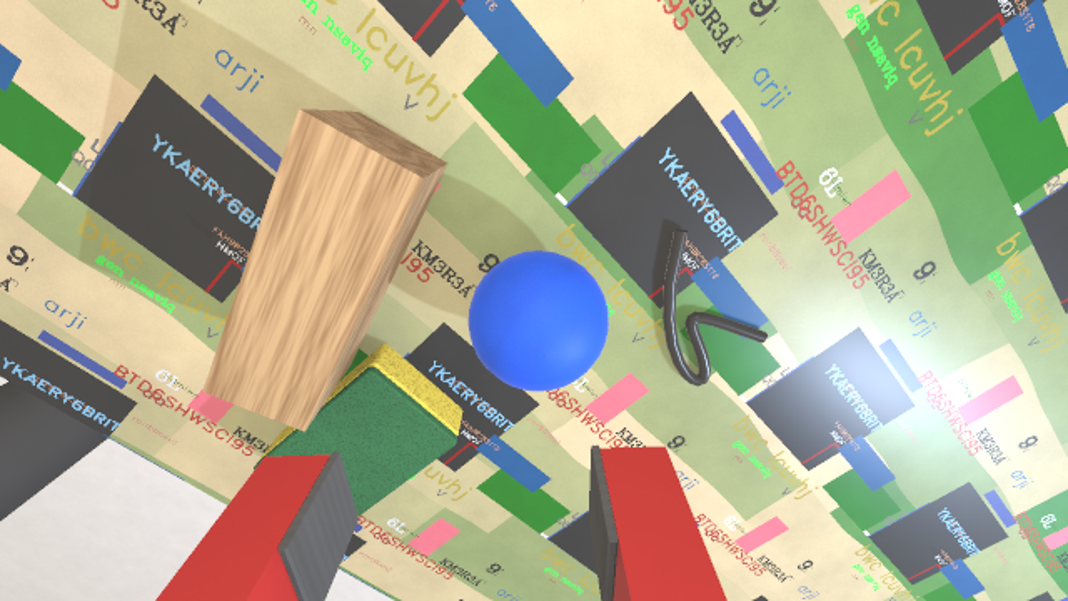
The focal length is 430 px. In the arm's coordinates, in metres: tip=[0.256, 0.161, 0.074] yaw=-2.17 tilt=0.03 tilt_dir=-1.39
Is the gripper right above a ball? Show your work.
Ball: pixel (538, 321)
Going straight down, the gripper lands at: (495, 298)
Offset right in the image ≈ 0.017 m
Offset up in the image ≈ -0.005 m
Image right, in the arm's axes = (cos(yaw), sin(yaw)) = (cos(-2.17), sin(-2.17)) = (-0.564, -0.826)
Image up, in the arm's axes = (-sin(yaw), cos(yaw)) = (0.826, -0.564)
Move = offset right × image right + offset up × image up = 0.017 × (-0.564, -0.826) + (-0.005) × (0.826, -0.564) = (-0.014, -0.011) m
Target = tip + move = (0.256, 0.161) + (-0.014, -0.011) = (0.242, 0.150) m
Distance to move = √((-0.014)² + (-0.011)²) = 0.018 m
Lined up (within 0.02 m)? 0.018 < 0.02, so yes
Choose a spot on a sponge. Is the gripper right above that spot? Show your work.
Sponge: pixel (377, 426)
Going straight down, the gripper lands at: (495, 298)
Offset right in the image ≈ -0.070 m
Offset up in the image ≈ -0.082 m
Image right, in the arm's axes = (cos(yaw), sin(yaw)) = (cos(-2.17), sin(-2.17)) = (-0.564, -0.826)
Image up, in the arm's axes = (-sin(yaw), cos(yaw)) = (0.826, -0.564)
Move = offset right × image right + offset up × image up = -0.070 × (-0.564, -0.826) + (-0.082) × (0.826, -0.564) = (-0.028, 0.104) m
Target = tip + move = (0.256, 0.161) + (-0.028, 0.104) = (0.228, 0.265) m
Distance to move = √((-0.028)² + 0.104²) = 0.108 m
Lined up (within 0.02 m)? 0.108 ≥ 0.02, so no
